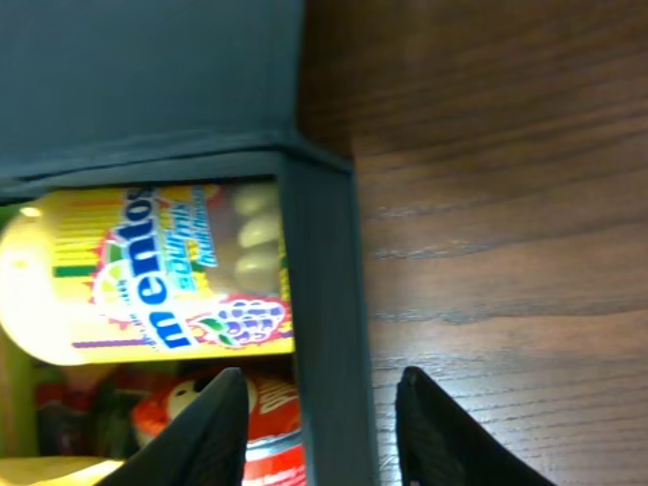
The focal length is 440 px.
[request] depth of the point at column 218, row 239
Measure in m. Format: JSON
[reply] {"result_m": 0.123}
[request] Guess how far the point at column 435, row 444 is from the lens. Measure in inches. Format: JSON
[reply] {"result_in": 2.6}
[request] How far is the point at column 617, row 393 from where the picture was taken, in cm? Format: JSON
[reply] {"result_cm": 15.9}
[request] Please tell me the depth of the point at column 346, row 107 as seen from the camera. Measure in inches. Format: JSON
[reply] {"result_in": 6.7}
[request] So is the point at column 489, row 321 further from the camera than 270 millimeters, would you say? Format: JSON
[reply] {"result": false}
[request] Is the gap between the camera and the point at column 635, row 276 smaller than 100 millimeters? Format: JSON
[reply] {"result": false}
